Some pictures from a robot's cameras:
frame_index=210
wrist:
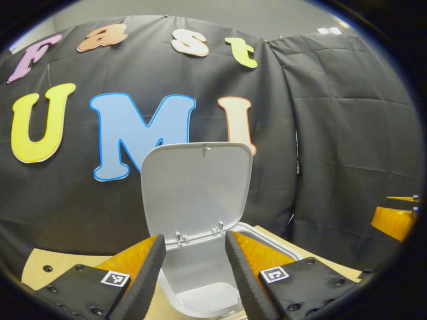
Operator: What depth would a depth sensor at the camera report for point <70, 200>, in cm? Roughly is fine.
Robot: Roughly 27 centimeters.
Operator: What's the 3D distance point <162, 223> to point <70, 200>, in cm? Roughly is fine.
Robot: Roughly 28 centimeters.
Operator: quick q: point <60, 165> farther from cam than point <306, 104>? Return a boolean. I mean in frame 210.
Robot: False
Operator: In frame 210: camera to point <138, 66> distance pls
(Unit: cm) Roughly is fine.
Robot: Roughly 33 centimeters.
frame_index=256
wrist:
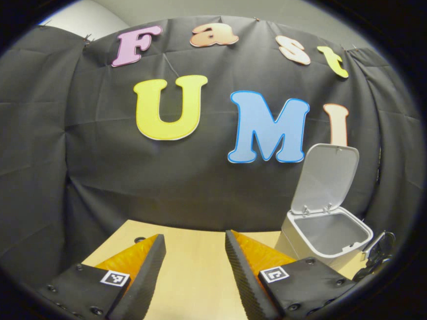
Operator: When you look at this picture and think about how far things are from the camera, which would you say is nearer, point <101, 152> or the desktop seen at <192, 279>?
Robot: The desktop seen at <192, 279>.
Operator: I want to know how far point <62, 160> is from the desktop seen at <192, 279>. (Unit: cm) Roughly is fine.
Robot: Roughly 101 centimeters.
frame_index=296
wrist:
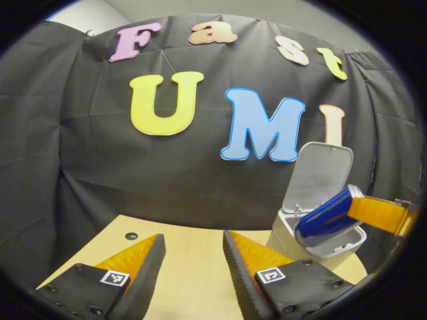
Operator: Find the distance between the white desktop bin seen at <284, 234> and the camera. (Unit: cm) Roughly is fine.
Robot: Roughly 31 centimeters.
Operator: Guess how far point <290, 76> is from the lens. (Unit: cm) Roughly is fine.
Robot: Roughly 64 centimeters.
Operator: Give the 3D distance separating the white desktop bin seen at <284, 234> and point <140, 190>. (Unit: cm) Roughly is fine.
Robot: Roughly 66 centimeters.
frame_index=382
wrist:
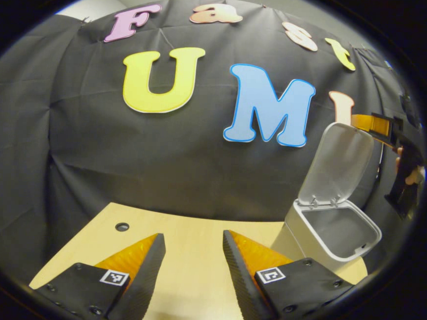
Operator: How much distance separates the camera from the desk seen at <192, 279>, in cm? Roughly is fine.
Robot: Roughly 36 centimeters.
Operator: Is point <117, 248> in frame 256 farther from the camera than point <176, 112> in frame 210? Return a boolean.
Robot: True
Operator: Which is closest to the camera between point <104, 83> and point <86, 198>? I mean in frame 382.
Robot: Point <104, 83>.
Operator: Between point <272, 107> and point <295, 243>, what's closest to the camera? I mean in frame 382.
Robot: Point <295, 243>.
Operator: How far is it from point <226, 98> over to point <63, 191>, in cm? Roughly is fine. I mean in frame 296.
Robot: Roughly 117 centimeters.
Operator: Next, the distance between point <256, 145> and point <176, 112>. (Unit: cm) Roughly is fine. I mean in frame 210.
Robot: Roughly 28 centimeters.
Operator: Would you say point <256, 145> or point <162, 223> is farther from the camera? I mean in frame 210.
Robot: Point <256, 145>.
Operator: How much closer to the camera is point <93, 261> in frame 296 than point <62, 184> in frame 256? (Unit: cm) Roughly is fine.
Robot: 28 centimeters.
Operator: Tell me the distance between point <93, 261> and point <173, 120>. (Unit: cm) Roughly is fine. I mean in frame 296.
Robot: Roughly 76 centimeters.
